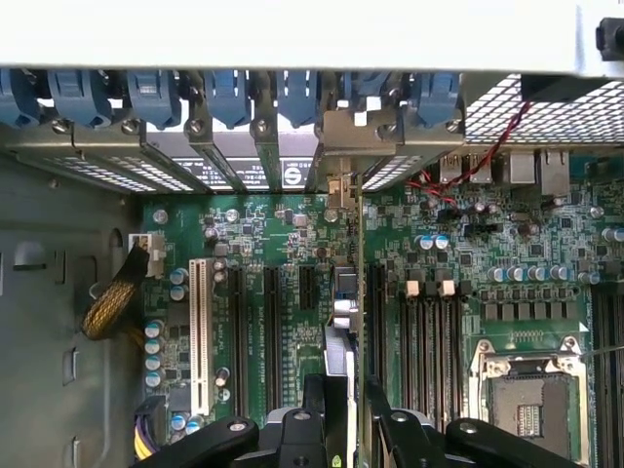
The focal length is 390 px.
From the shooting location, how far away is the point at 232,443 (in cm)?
8.4

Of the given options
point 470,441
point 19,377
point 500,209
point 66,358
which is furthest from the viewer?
point 500,209

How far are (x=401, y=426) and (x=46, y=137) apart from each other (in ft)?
0.422

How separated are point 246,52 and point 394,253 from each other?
0.175 metres

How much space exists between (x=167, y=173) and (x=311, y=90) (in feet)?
0.275

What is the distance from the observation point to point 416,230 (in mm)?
234

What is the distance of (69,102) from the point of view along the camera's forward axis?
0.103 metres

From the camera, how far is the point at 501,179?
217 mm

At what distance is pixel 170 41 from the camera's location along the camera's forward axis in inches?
3.01

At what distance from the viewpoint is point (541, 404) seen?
0.234 metres

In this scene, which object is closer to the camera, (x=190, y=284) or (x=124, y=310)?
(x=124, y=310)

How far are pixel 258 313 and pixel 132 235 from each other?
8.2 centimetres

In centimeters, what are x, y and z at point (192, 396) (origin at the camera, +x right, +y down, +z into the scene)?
(-6.6, 8.8, 21.2)

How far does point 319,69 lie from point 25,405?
0.490 ft

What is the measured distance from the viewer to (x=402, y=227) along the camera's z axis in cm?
23.4

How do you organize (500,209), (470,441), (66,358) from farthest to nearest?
(500,209), (66,358), (470,441)

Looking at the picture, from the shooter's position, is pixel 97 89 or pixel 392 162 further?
pixel 392 162

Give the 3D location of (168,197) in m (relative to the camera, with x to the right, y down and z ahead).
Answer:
(-0.085, -0.024, 0.227)

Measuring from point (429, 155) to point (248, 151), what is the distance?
0.214 ft

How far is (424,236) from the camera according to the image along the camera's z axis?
0.228 m

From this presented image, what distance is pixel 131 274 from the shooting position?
0.542 feet

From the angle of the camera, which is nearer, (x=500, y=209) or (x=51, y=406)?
(x=51, y=406)

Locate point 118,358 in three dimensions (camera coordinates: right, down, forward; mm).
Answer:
(-103, 64, 203)
